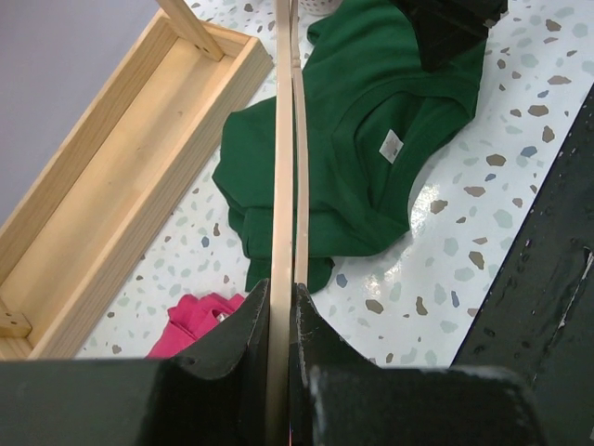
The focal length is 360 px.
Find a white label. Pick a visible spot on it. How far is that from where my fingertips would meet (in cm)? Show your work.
Where the fingertips would meet: pixel (282, 285), depth: about 14.8 cm
White label: pixel (393, 144), depth: about 37.6 cm
Ahead = object depth - fingertip depth = 37.6 - 14.8 = 22.8 cm
Right of the fingertips: about 10.2 cm
Down from the fingertips: about -10.9 cm
Distance = sqrt(ahead^2 + right^2 + down^2) = sqrt(22.8^2 + 10.2^2 + (-10.9)^2) = 27.3 cm
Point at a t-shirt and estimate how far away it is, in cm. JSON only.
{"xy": [382, 113], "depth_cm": 38.8}
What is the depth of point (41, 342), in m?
0.468
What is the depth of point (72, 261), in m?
0.561
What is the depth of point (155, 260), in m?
0.510
